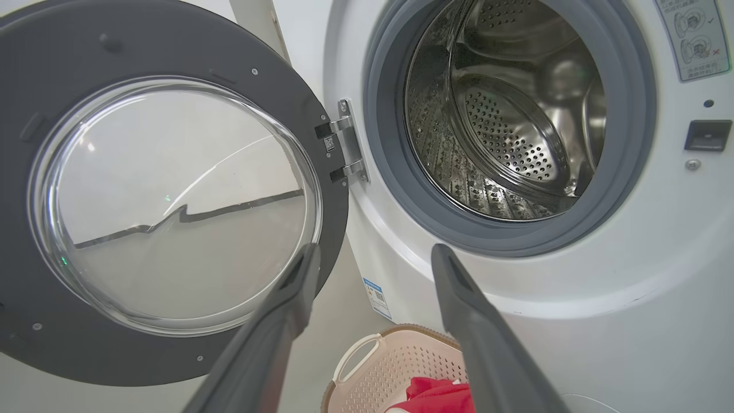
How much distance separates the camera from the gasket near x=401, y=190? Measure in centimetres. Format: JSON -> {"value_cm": 41.4}
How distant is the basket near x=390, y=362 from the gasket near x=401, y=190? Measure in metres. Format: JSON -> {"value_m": 0.295}
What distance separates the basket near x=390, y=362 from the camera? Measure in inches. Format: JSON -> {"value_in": 18.6}
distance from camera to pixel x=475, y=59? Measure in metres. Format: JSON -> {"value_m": 0.505}
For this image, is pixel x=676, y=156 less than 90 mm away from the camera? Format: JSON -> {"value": false}
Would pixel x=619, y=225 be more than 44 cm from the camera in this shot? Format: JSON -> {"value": false}
